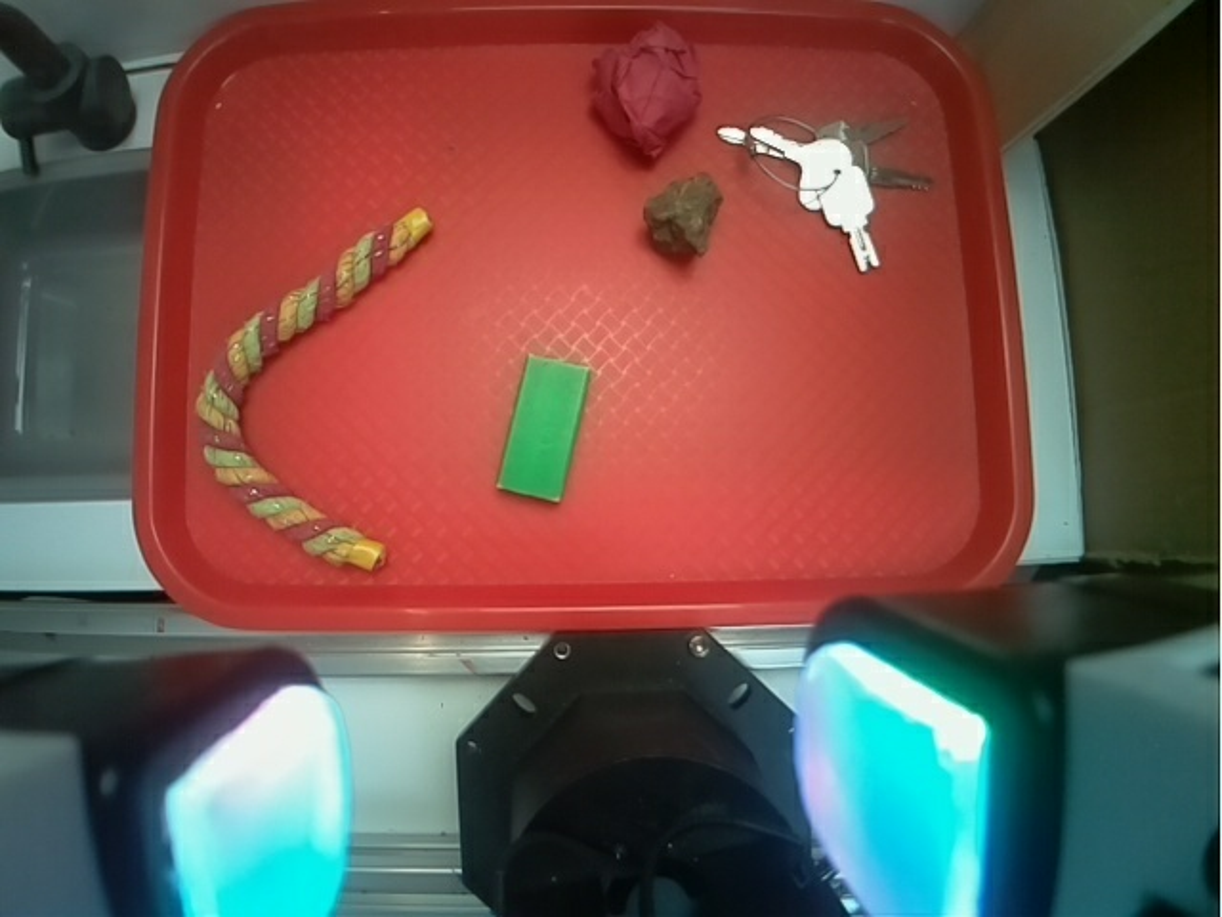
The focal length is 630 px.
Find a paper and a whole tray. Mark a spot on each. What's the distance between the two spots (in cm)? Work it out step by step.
Paper: pixel (644, 86), depth ≈ 26.9 cm
Whole tray: pixel (995, 383), depth ≈ 28.7 cm
Difference across the image ≈ 21.0 cm
Depth difference = 28.7 − 26.9 = 1.8 cm
Straight-line distance = √(difference across the image² + depth difference²) = √(21.0² + 1.8²) = 21.1 cm
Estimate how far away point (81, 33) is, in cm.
28.9
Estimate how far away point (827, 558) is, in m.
0.29
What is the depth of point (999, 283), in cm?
28.4
